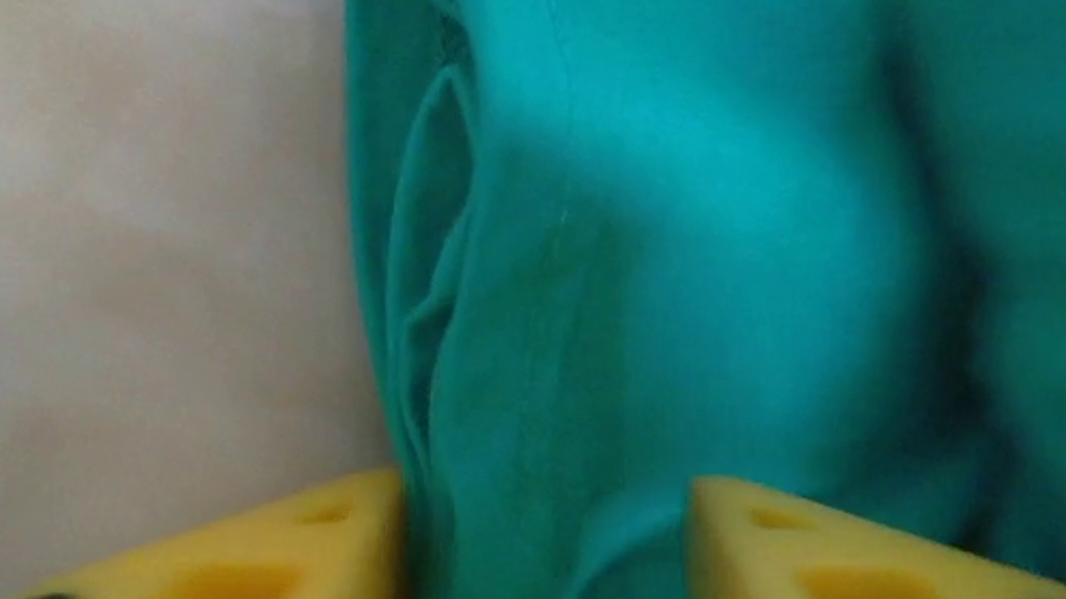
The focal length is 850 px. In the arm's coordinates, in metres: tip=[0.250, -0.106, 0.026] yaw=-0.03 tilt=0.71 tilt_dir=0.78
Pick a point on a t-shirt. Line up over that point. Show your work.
T-shirt: pixel (601, 223)
Going straight down, the gripper lands at: (550, 514)
Gap right in the picture ~ 0.000 m
Gap up in the picture ~ 0.032 m
Picture right, in the arm's axes = (cos(yaw), sin(yaw)) = (cos(-0.03), sin(-0.03)) = (1.000, -0.030)
Picture up, in the arm's axes = (-sin(yaw), cos(yaw)) = (0.030, 1.000)
Move = gap right * picture right + gap up * picture up = 0.000 * (1.000, -0.030) + 0.032 * (0.030, 1.000) = (0.001, 0.032) m
Goal = tip + move = (0.250, -0.106) + (0.001, 0.032) = (0.251, -0.074) m
Distance to move = sqrt(0.001**2 + 0.032**2) = 0.032 m
Lined up to begin with (within 0.02 m)? 0.032 >= 0.02, so no
